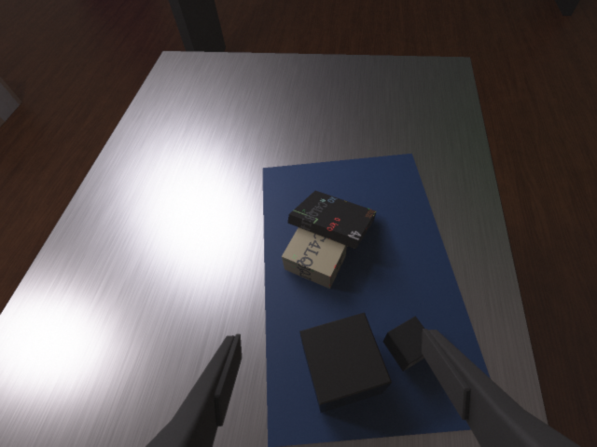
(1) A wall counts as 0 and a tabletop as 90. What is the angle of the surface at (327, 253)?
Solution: 90°.
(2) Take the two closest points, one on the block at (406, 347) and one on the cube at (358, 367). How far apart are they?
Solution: 18 mm.
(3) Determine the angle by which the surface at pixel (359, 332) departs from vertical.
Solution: 90°.
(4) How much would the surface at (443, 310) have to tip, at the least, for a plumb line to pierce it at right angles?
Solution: 0°.
